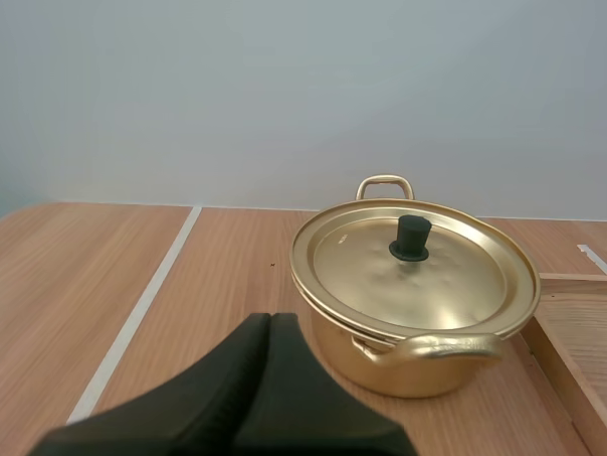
Q: Estimate how far point (110,249) lies from point (119,31) in the physical scene. Report lengths in centimeters.
A: 22
Q: Looking at this photo, what's the depth of point (251,217) in centimeters?
A: 47
Q: Determine whether point (119,31) is positioned farther from the camera than point (115,173). (Y/N)
A: N
Q: What distance is there between point (115,173) and point (251,217) in centimeters?
A: 17
Q: Depth reading at point (68,114) in centimeters?
A: 44
Q: Could you work out the distance between point (68,114) and point (281,201) in centimeters?
A: 26
Q: Please tell me the depth of point (110,249) as seen from the camera. Report lengths in centimeters.
A: 41
Q: Of the two, point (281,201) and point (446,397), which is closest to the camera?
A: point (446,397)
